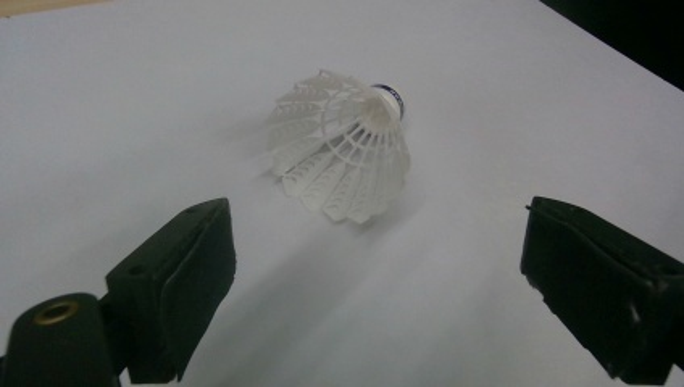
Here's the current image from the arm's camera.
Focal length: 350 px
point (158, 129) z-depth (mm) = 168
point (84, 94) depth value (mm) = 169
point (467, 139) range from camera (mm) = 211
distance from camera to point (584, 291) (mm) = 70
